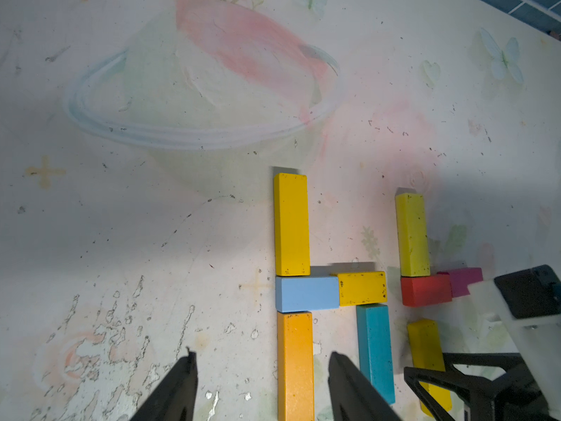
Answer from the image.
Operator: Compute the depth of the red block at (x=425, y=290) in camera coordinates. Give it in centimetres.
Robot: ~26.9 cm
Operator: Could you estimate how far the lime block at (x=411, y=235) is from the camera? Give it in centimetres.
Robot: ~27.5 cm
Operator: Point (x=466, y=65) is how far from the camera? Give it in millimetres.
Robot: ~384 mm
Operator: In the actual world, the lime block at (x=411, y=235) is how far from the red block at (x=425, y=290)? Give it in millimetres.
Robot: ~58 mm
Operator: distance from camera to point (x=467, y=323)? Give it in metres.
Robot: ~0.310 m
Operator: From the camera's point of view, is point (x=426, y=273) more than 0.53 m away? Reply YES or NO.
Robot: NO
